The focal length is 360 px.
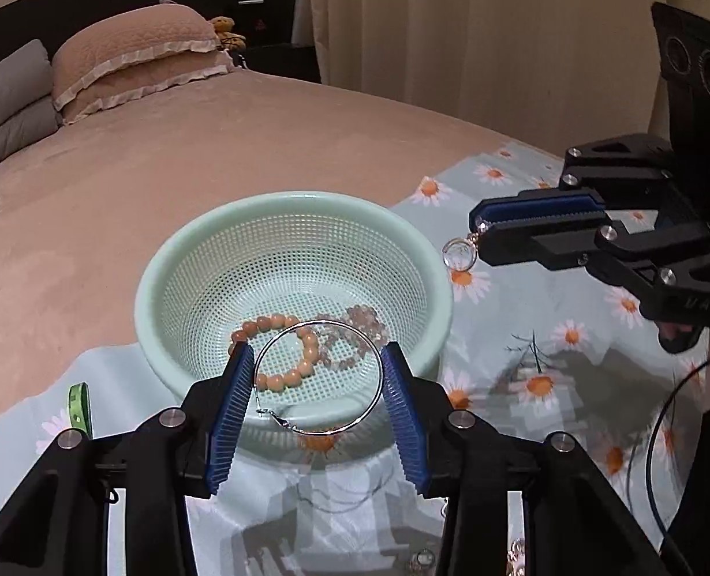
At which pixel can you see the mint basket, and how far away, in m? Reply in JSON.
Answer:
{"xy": [178, 286], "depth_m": 0.240}

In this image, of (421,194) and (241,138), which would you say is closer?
(421,194)

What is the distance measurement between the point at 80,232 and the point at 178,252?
10.08 inches

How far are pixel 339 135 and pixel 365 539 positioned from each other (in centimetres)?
59.5

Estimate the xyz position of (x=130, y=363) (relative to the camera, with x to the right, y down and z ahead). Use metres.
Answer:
(-0.170, 0.062, 0.230)

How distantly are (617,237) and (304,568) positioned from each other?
0.709 ft

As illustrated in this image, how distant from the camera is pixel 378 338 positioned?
27.7 centimetres

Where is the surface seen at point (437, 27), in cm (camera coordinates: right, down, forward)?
(33.3, -93.9, 102.3)

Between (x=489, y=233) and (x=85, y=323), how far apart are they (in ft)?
1.07

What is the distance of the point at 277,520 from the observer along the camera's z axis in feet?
0.57

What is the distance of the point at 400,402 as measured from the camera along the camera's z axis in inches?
3.85

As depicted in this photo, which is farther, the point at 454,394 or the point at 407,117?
the point at 407,117

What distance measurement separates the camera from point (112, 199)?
0.42 meters

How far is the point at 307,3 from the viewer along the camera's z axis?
4.551 ft

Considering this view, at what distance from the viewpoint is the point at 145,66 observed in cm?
89.7

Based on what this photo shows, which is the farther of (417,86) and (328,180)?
(417,86)

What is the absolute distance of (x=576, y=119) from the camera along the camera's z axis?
844 mm

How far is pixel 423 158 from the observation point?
0.53m
